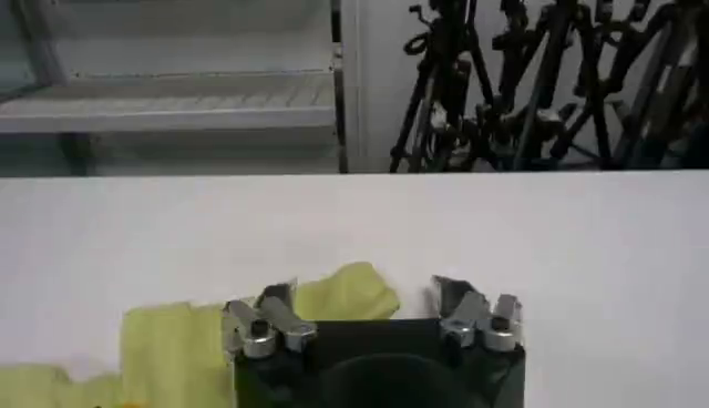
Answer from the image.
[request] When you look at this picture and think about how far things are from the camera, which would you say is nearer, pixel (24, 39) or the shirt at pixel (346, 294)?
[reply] the shirt at pixel (346, 294)
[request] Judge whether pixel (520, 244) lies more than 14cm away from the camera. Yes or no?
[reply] yes
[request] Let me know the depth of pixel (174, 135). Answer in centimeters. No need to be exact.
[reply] approx. 119cm
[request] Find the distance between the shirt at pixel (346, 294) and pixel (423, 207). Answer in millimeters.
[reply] approx. 118mm
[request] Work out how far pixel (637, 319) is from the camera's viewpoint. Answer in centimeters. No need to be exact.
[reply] approx. 20cm
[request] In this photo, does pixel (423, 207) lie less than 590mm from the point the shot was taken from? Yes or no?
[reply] yes
